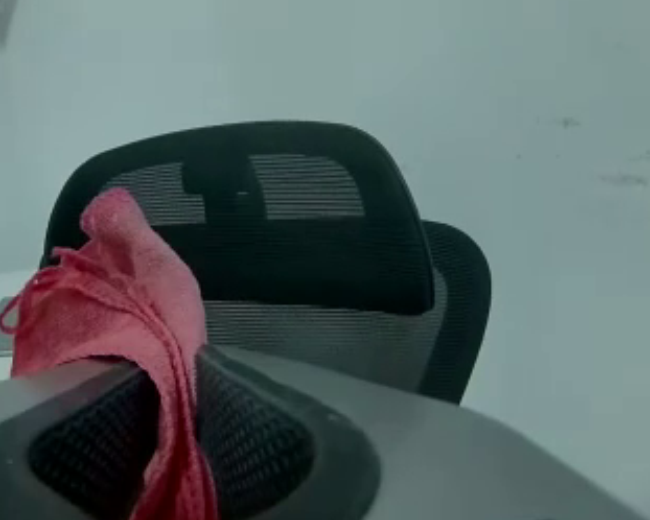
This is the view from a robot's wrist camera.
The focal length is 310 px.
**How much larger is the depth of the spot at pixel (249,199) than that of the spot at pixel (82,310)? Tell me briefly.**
My estimate is 18 centimeters.

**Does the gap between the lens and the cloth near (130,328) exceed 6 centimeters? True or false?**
True

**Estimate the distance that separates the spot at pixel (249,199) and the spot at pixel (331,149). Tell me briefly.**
Approximately 8 centimeters.

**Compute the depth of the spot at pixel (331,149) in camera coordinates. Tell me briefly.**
About 25 centimeters from the camera.

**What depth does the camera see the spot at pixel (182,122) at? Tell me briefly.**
57 centimeters from the camera.

